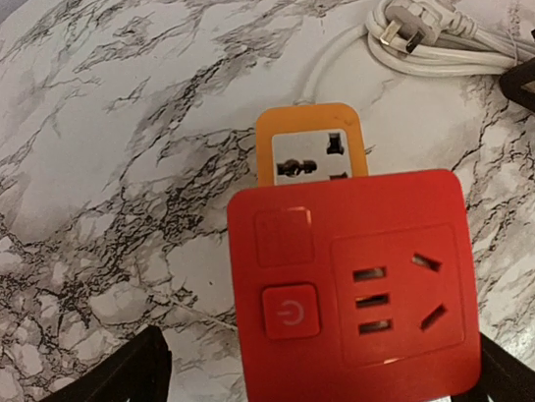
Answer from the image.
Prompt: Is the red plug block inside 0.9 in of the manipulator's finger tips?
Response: No.

